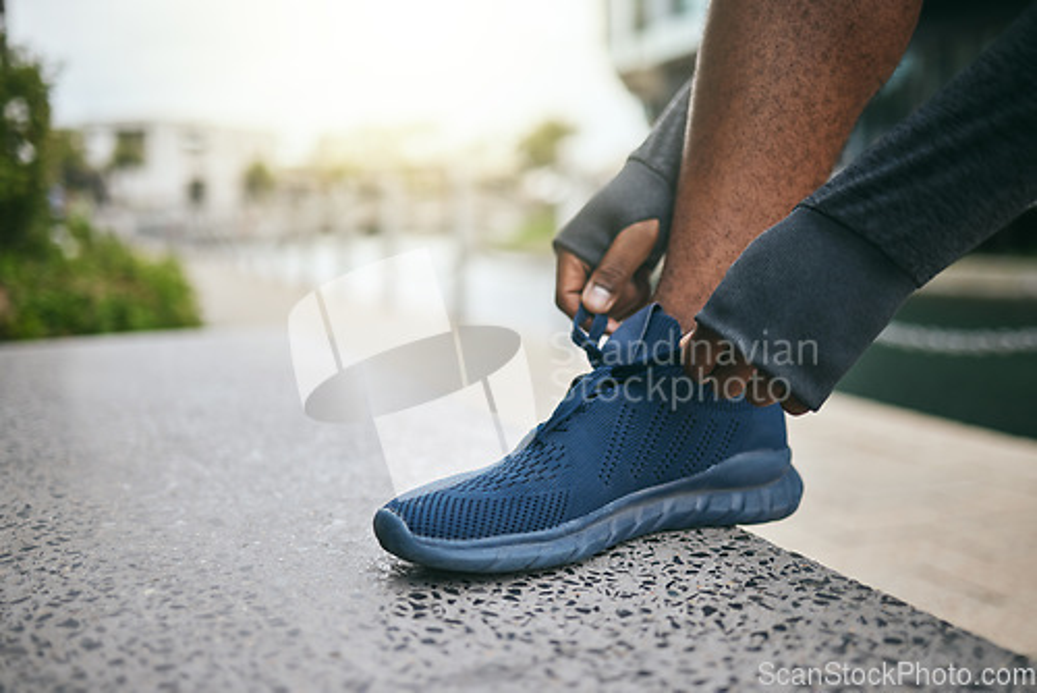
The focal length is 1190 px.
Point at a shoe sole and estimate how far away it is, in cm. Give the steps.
Location: (619, 519)
Edge pixels: (390, 552), (801, 482)
Size in the image = √((801 - 390)² + (552 - 482)²) = 417 px
Actual size ≈ 28.4 cm
Depth = focal length · actual size / size in the image = 1190 · 28.4 / 417 = 81.0 cm
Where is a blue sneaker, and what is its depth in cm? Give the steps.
Location: (606, 467)
Edge pixels: (382, 542), (780, 409)
Size in the image = √((780 - 382)² + (542 - 409)²) = 420 px
Actual size ≈ 27.6 cm
Depth = focal length · actual size / size in the image = 1190 · 27.6 / 420 = 78.2 cm
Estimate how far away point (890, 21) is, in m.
0.822
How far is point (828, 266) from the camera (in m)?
0.666
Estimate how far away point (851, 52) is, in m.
0.828
